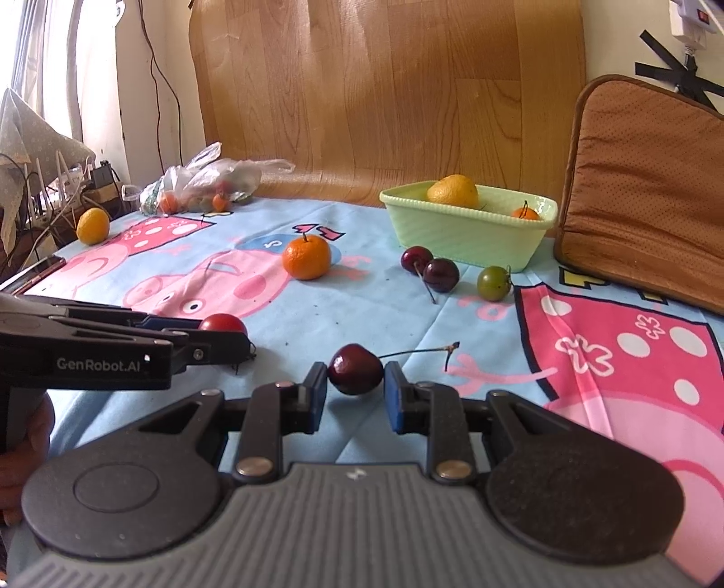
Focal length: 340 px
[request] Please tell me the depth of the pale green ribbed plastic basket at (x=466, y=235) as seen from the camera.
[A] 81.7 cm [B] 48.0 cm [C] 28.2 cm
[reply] [C] 28.2 cm
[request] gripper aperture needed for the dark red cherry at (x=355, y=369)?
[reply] 2.4 cm
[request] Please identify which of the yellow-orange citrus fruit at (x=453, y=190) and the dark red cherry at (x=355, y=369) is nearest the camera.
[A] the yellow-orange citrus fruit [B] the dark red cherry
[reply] [B] the dark red cherry
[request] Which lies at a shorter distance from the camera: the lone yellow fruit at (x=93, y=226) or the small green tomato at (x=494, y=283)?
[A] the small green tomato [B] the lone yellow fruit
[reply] [A] the small green tomato
